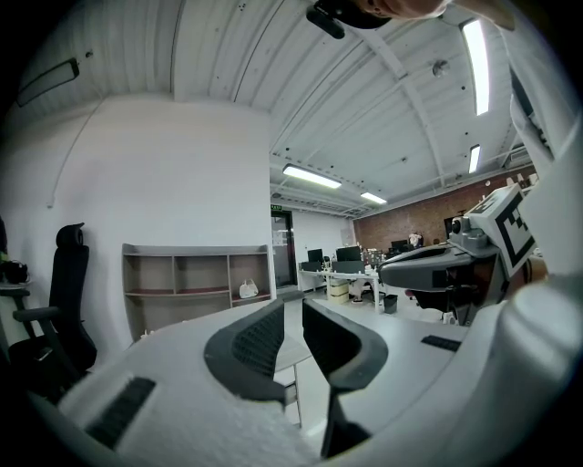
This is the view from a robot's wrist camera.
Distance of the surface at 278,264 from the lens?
Approx. 3.67m.

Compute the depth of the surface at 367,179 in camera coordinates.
Approx. 2.97m.

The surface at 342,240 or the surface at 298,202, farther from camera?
The surface at 342,240.

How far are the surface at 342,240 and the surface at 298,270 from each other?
Approx. 2.26m.

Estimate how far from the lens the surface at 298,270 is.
Approx. 3.86m.

